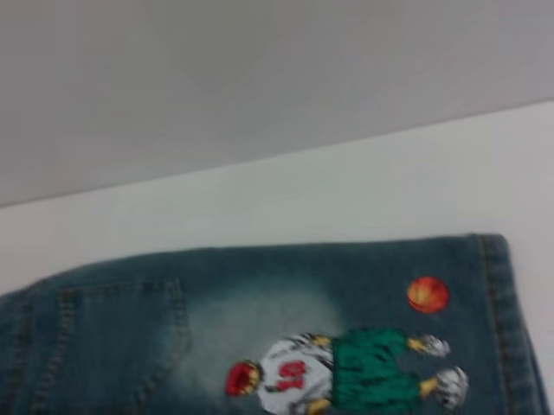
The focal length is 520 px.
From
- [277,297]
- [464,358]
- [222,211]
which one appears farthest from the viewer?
[222,211]

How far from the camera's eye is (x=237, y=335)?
401 mm

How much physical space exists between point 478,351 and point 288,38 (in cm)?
27.1

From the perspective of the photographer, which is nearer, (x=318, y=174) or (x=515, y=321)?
(x=515, y=321)

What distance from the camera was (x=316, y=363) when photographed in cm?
36.1

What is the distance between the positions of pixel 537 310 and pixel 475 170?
0.446ft

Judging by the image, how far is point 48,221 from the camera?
0.622 meters

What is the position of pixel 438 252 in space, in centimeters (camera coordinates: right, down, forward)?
(11.2, 3.2, 37.8)

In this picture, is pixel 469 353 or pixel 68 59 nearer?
pixel 469 353

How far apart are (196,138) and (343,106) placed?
0.152 meters

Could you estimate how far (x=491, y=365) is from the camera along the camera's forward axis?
0.317 meters

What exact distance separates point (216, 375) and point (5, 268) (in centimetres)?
34.1

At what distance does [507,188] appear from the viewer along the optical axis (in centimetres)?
41.4

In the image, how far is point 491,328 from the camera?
330mm

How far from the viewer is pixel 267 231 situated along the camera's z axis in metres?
0.482

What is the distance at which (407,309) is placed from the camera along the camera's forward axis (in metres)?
0.361

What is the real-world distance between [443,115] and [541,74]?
0.084 meters

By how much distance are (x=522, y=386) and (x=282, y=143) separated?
0.312 metres

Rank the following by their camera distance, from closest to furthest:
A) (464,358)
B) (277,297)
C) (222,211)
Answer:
(464,358), (277,297), (222,211)

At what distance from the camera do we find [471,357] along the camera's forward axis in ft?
1.066

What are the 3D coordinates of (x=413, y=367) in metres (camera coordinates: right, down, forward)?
(0.083, 0.101, 0.334)

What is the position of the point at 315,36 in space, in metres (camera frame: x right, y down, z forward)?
(0.026, -0.138, 0.420)

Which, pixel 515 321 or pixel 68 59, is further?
pixel 68 59
